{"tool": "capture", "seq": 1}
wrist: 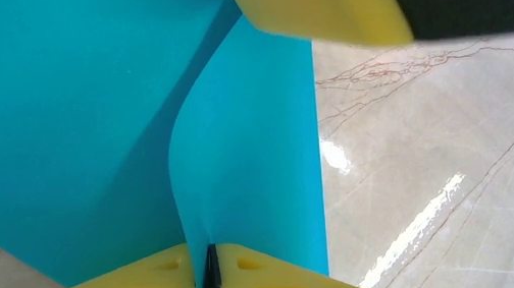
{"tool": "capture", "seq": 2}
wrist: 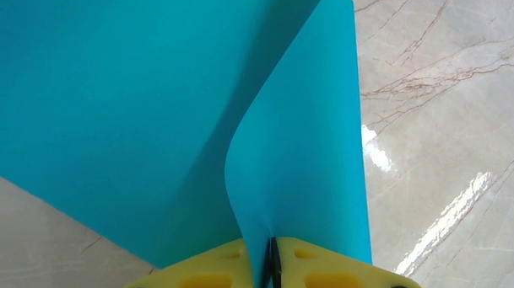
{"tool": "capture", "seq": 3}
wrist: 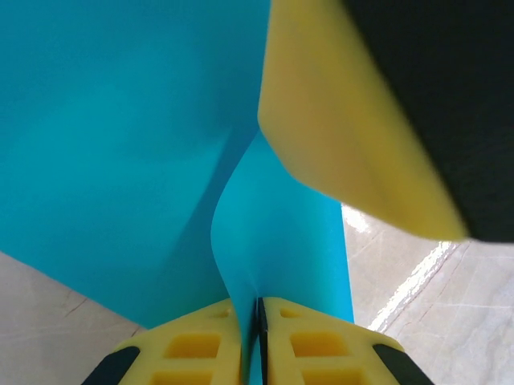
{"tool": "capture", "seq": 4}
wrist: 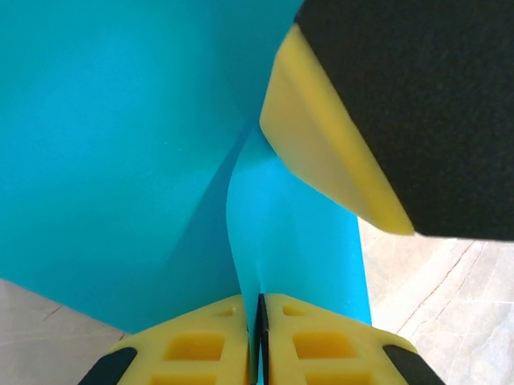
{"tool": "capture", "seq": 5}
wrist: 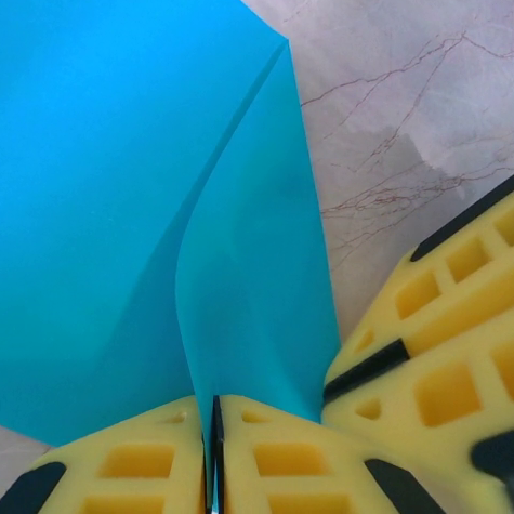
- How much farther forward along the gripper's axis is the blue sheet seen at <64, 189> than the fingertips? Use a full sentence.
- The fingertips would come level with the blue sheet seen at <64, 189> after a forward move of 10 mm.
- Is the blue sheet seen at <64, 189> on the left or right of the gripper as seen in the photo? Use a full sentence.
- Compared with the jaws, the blue sheet seen at <64, 189> is off to the left.
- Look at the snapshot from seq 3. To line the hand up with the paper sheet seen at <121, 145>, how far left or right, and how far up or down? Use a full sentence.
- In the plane perpendicular to the gripper's axis, the tool must move to align with the paper sheet seen at <121, 145> by 34 mm left and 49 mm up.
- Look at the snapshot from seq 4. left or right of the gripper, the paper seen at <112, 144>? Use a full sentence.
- The lateral correction needed for the paper seen at <112, 144> is to the left.
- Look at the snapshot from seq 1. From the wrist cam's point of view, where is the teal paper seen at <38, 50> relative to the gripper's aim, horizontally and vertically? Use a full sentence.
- Getting the TCP in line with the teal paper seen at <38, 50> takes 34 mm left and 49 mm up.
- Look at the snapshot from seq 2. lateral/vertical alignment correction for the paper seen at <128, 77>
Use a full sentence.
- For a straight-on approach to the paper seen at <128, 77>, shift the end effector 33 mm left and 49 mm up.
